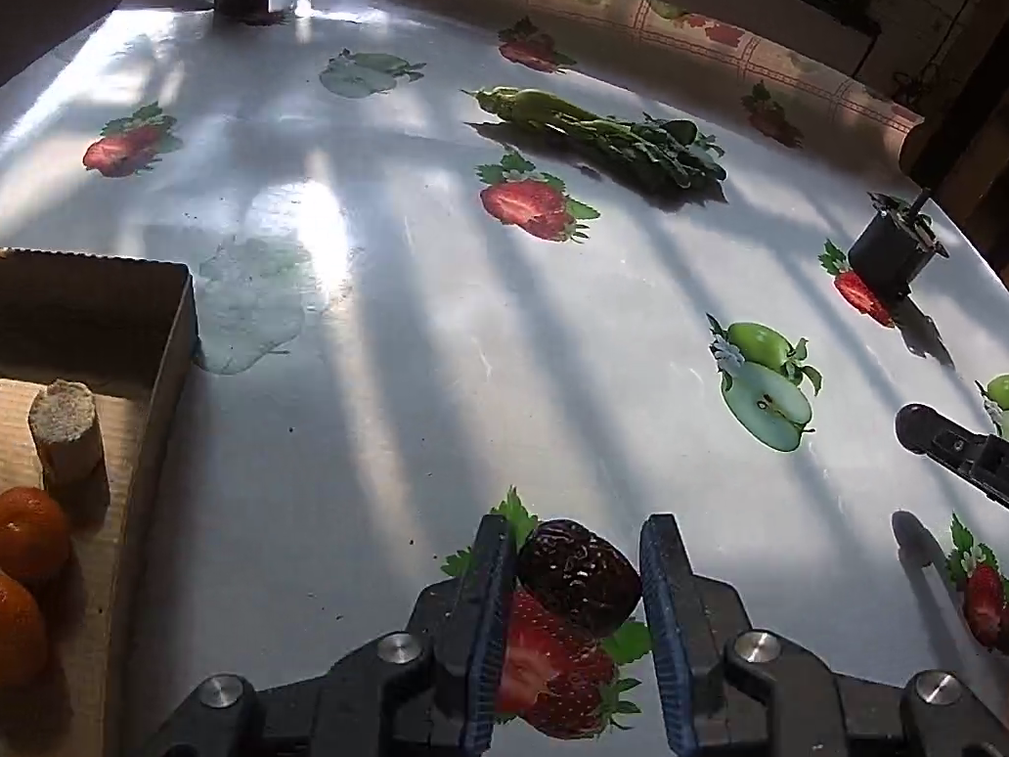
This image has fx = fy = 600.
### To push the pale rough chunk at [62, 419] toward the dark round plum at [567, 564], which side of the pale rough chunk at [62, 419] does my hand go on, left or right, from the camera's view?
left

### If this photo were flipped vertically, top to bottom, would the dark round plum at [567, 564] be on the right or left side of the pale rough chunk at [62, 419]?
right

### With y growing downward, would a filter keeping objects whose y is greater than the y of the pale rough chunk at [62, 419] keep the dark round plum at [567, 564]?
yes

